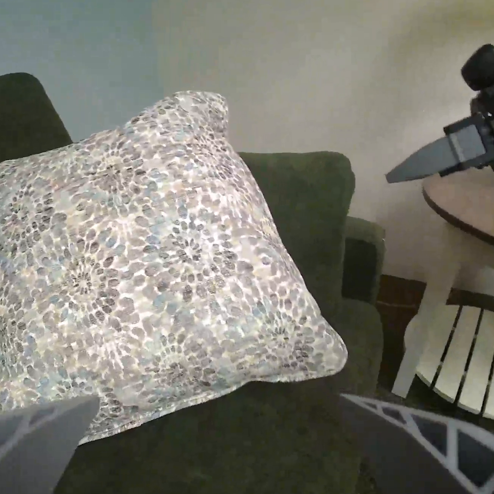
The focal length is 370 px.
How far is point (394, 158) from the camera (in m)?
1.34
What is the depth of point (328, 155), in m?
0.58
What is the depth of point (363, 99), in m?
1.27
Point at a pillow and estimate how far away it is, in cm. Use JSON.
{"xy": [142, 285], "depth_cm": 37.0}
